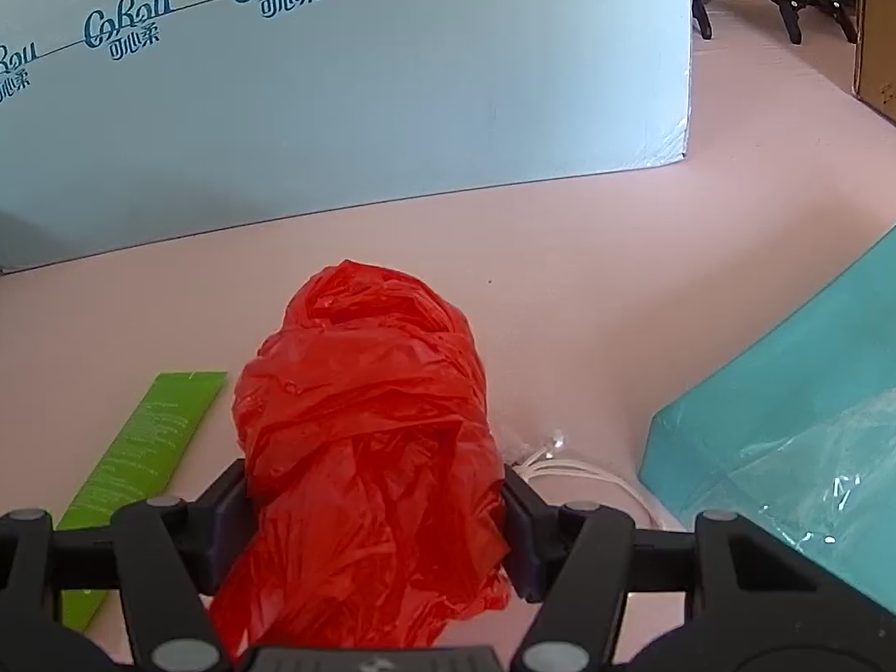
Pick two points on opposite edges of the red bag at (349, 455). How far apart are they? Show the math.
Actual span: about 4.8 cm
Edges: (244, 459), (497, 450)
Span in pixels = sqrt((497 - 244)^2 + (459 - 450)^2) = 253 px
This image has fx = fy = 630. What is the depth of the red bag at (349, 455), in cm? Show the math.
Distance = focal length * actual span / span in pixels = 630 * 4.8 / 253 = 12.0 cm
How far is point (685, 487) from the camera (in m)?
0.162
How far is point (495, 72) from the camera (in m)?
0.295
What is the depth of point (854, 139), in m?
0.323
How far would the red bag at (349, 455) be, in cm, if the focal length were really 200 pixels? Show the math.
Distance = focal length * actual span / span in pixels = 200 * 4.8 / 253 = 3.8 cm
